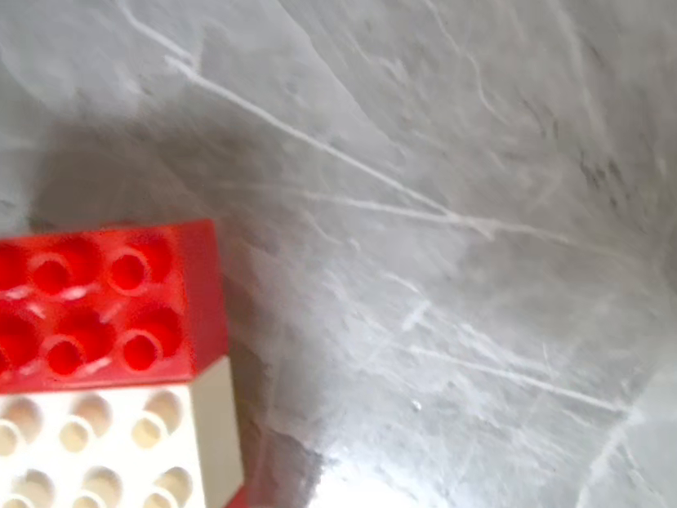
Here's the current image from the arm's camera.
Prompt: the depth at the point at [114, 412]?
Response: 13.6 centimeters

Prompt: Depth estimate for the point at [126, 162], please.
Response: 17.0 centimeters

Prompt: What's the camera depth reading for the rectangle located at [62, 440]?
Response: 13.7 centimeters

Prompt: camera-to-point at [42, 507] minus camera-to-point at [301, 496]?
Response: -3.0 centimeters

